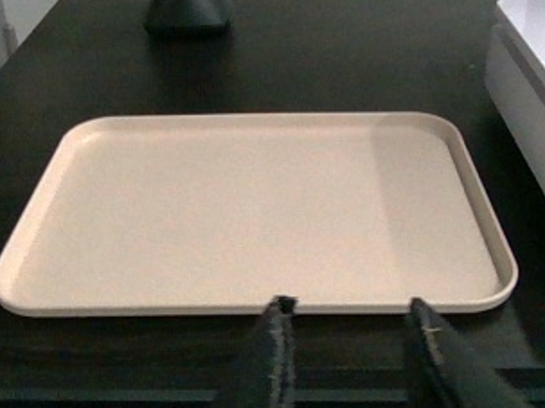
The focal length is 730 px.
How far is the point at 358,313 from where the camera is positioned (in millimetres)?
395

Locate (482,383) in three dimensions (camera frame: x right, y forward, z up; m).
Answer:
(0.023, 0.079, -0.019)

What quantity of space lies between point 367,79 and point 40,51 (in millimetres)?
333

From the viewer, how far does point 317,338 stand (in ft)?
1.28

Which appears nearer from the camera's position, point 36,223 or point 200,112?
point 36,223

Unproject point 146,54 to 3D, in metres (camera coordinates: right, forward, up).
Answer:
(-0.125, 0.707, 0.149)

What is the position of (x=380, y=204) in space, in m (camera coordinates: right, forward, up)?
(0.072, 0.483, 0.001)

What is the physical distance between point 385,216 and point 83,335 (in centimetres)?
20.1

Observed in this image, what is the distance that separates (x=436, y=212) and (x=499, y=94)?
13.9cm

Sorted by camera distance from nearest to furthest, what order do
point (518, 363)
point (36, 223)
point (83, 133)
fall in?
point (518, 363) → point (36, 223) → point (83, 133)

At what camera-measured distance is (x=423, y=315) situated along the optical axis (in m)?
0.10

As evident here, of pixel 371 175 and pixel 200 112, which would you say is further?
pixel 200 112

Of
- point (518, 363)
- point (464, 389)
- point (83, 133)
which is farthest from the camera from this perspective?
point (83, 133)

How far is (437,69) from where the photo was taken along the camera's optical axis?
2.171 feet

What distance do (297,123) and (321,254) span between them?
16.0 centimetres

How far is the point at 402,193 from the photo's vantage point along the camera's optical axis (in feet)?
1.61

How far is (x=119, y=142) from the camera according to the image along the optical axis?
0.56m

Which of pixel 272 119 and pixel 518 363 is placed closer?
pixel 518 363

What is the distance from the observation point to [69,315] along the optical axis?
1.324 feet

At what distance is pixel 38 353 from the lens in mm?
388

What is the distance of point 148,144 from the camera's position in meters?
0.56

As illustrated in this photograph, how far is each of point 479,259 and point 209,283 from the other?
0.525ft

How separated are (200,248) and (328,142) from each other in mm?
151
